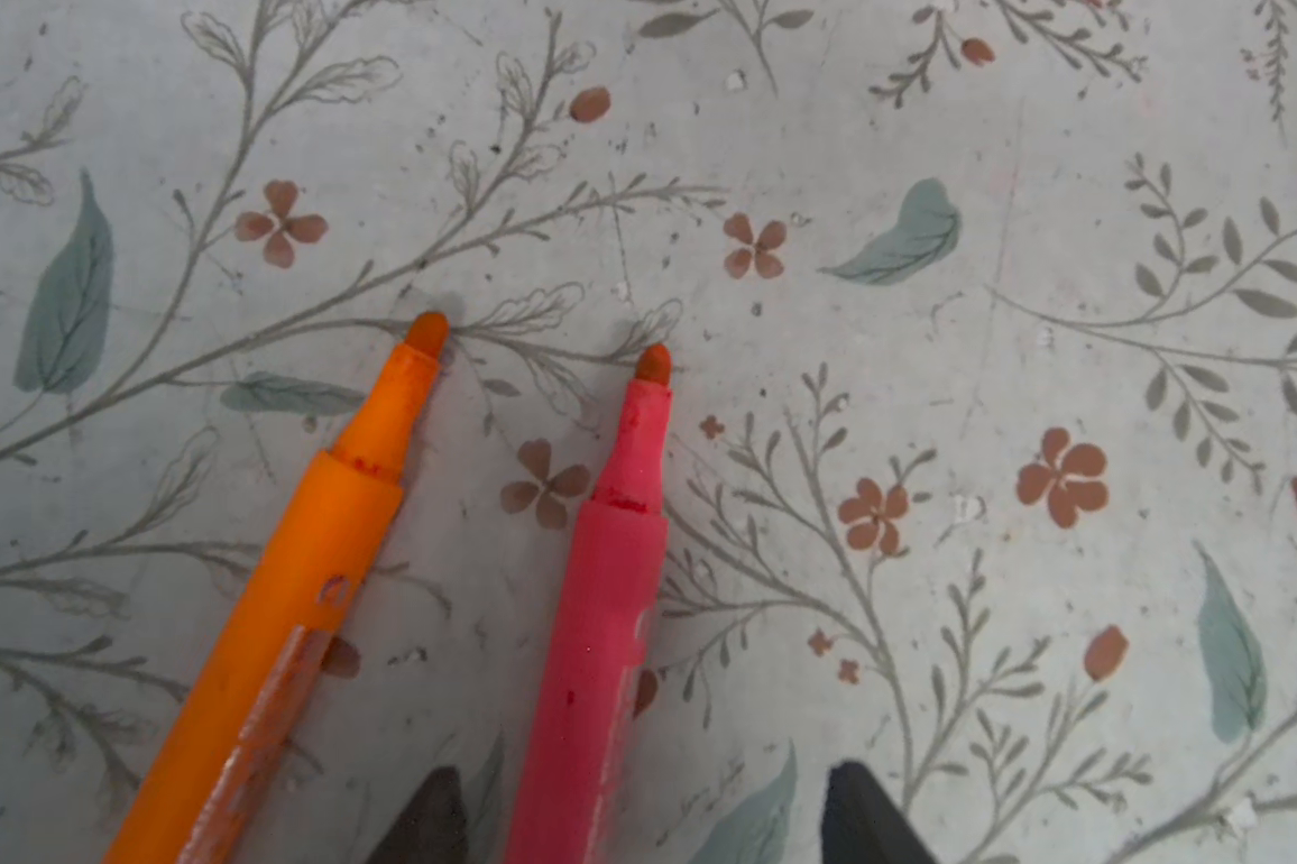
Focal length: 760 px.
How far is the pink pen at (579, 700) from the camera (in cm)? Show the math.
Physical size ≈ 1.4 cm
Edges: (540, 692), (629, 710)
Size in the image = sqrt((629 - 540)^2 + (710 - 692)^2) = 91 px
Distance = focal length * physical size / size in the image = 760 * 1.4 / 91 = 11.7 cm
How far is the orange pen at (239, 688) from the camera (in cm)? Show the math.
Physical size ≈ 1.5 cm
Edges: (202, 669), (295, 718)
Size in the image = sqrt((295 - 202)^2 + (718 - 669)^2) = 105 px
Distance = focal length * physical size / size in the image = 760 * 1.5 / 105 = 10.9 cm
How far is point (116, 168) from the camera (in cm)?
13.0
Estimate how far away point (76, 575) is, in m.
0.121
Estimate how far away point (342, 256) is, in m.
0.131
